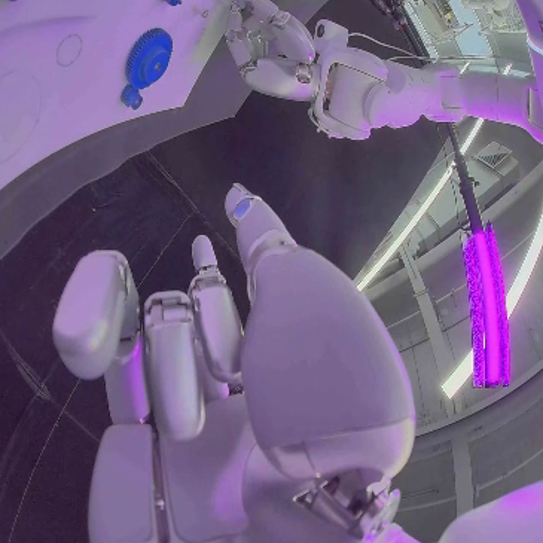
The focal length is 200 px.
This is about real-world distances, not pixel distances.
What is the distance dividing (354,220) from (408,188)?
0.480 m

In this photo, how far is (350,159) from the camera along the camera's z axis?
1.053m

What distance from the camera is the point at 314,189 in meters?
1.098

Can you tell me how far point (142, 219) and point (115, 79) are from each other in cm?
57.9

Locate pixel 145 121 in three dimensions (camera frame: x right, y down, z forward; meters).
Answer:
(-0.198, -0.192, 0.246)

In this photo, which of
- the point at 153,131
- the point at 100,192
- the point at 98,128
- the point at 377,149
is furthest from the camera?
the point at 377,149

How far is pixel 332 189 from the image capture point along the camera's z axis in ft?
3.668

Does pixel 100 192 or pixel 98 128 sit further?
pixel 100 192

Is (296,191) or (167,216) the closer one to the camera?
(167,216)

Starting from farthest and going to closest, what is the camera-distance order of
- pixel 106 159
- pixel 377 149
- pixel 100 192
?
pixel 377 149 → pixel 100 192 → pixel 106 159

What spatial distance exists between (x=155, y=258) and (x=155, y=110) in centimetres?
54.4

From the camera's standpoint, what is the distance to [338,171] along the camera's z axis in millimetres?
1072

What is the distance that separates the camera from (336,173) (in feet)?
3.524

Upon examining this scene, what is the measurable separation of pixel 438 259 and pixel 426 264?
0.197m

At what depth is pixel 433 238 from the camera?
8.065ft

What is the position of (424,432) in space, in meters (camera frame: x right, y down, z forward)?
(1.282, 1.056, 1.180)

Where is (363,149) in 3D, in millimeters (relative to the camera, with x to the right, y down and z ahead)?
(548, -575, 1038)

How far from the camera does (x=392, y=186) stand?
1.175m

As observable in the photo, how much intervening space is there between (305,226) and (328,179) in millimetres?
261

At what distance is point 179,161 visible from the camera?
0.708 metres

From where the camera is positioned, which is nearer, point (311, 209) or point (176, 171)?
point (176, 171)

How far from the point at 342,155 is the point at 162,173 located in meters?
0.925

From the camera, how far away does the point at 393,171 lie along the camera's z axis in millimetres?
1135
